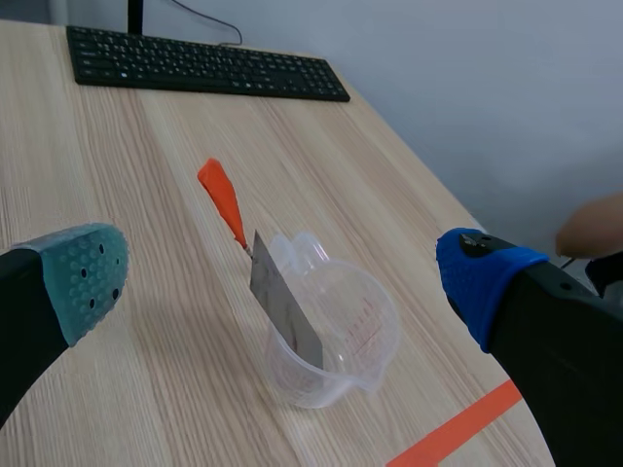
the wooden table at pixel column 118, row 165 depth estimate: 0.390m
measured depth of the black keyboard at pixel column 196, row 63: 0.545m
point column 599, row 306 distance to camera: 0.064m
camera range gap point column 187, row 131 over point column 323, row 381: 0.223m
